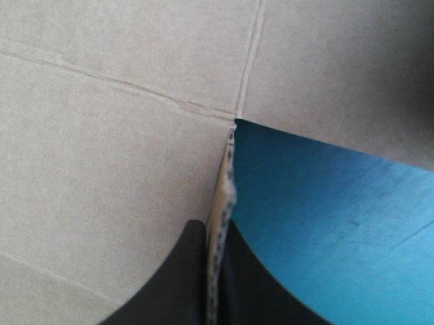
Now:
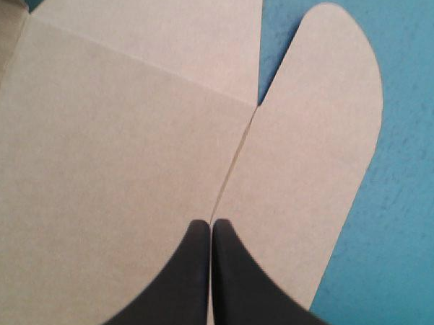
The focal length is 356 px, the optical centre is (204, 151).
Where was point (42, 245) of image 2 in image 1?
[100, 249]
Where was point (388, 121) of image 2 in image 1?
out of view
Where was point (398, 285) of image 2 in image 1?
out of view
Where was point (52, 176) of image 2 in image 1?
[129, 161]
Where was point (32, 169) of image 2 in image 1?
[104, 144]
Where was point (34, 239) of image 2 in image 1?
[92, 239]
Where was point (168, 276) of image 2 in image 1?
on the gripper
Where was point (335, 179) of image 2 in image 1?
out of view
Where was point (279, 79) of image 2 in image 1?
out of view
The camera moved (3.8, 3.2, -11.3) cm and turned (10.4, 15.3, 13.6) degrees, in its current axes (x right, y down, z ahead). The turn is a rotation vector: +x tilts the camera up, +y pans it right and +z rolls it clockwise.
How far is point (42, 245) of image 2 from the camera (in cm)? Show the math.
Match in image 1: (100, 249)
Lens distortion: small
Without the rotation = (100, 249) rotated by (-10.4, -15.3, -13.6) degrees = (13, 380)
Parallax in y = 380 − 245 = 135 px
Pixels from centre = 380 − 151 = 229 px
Depth = (focal length × move down − pixels from centre × move ahead) ÷ parallax = (356 × 3.2 − 229 × (-11.3)) ÷ 135 = (1139.2 − (-2587.7)) ÷ 135 = 3726.9 ÷ 135 = 27.6 cm
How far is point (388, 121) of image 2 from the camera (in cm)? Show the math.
Match in image 1: out of view, so can't triangulate
Depth by eye ≈ 29.3 cm
